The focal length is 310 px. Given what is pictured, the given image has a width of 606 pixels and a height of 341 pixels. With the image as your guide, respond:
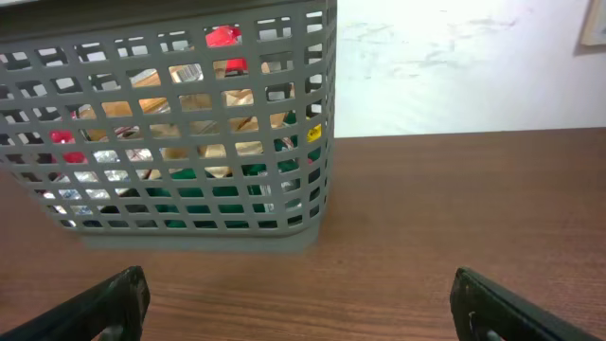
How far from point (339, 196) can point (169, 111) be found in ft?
0.86

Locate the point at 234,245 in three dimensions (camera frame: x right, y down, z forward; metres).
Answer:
(-0.076, 0.088, 0.354)

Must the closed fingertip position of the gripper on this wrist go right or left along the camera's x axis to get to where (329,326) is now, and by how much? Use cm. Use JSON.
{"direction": "right", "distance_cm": 2.5}

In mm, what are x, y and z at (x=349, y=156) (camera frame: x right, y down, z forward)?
(87, -22, 540)

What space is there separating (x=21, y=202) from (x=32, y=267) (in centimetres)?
22.9

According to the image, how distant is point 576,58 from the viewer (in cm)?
48.4

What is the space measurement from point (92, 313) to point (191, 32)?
19.1cm

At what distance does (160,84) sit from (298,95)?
0.356 feet

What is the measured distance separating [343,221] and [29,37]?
0.34 meters

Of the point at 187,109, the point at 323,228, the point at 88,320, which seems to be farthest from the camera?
the point at 323,228

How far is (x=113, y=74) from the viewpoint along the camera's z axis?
237 mm

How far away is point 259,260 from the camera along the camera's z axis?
342 mm

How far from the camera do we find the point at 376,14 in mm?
501

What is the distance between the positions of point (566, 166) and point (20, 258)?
0.76 m

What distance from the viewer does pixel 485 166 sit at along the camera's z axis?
46.3cm

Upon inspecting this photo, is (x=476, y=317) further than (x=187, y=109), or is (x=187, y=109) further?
(x=187, y=109)

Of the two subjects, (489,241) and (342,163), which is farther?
(342,163)

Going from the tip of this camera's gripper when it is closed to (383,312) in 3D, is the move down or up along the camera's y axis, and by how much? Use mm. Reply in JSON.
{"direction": "down", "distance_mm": 92}

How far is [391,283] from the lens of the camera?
296mm

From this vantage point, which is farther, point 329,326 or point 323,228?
point 323,228

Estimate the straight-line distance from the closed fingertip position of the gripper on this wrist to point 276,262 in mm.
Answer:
253

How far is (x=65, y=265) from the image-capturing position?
374 millimetres

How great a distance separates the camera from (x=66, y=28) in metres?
0.22

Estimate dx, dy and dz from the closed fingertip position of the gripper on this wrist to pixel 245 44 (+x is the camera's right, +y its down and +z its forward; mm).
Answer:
(-38, -121, 117)

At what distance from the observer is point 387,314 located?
0.27 meters

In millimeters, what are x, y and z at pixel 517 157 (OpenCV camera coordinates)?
(338, -18, 474)

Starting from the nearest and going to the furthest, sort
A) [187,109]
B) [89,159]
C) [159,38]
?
[159,38] < [187,109] < [89,159]
